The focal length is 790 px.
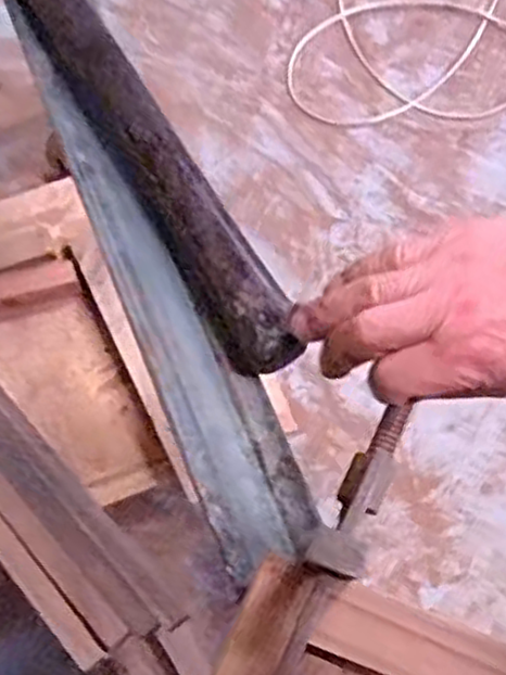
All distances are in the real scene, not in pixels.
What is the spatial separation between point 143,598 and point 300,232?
0.640 meters

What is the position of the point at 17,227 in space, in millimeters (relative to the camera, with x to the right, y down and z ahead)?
(-303, -138, 1104)

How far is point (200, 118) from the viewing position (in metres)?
1.380

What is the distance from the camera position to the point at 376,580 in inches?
41.29

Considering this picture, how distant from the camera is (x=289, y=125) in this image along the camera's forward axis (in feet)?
4.425

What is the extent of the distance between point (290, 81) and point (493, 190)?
387mm

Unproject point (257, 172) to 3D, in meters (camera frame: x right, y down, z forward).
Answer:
(0.012, -0.259, 1.318)

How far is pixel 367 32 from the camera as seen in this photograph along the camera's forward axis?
1405 millimetres

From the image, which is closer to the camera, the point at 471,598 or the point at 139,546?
the point at 139,546

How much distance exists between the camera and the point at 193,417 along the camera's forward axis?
43.4 centimetres

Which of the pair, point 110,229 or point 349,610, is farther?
point 110,229

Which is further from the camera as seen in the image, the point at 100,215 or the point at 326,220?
the point at 326,220

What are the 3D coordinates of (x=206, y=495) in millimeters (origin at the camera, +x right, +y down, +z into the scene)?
(-24, 85, 418)

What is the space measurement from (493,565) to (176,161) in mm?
811

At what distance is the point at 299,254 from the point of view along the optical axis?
1.269 m

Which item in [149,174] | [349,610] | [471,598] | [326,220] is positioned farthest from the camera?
[326,220]

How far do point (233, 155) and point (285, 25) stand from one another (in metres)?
0.266

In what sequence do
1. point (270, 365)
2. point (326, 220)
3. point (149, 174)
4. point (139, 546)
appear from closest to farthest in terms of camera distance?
point (270, 365) < point (149, 174) < point (139, 546) < point (326, 220)

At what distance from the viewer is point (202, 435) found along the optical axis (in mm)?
429

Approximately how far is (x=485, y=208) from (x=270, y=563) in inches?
40.19

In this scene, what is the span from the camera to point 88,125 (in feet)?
1.670

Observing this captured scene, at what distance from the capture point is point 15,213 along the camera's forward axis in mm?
1118

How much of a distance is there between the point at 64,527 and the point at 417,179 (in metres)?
0.774
